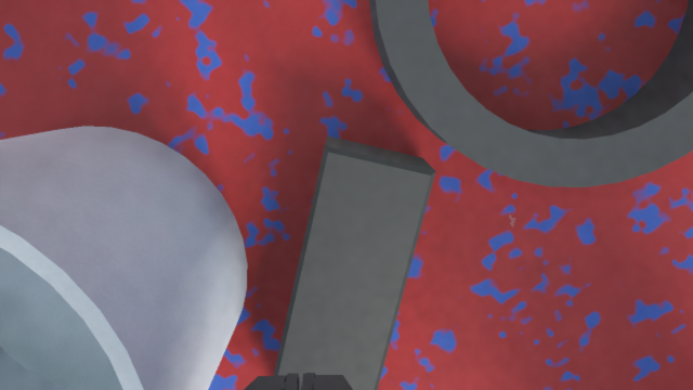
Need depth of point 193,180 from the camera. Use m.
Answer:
0.148 m
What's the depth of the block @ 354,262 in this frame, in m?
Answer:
0.138 m
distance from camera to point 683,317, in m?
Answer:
0.169 m
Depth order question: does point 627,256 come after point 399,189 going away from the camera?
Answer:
Yes
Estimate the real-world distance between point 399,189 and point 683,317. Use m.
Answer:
0.107 m
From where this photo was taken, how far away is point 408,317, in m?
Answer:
0.169 m
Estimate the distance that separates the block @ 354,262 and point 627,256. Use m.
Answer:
0.088 m
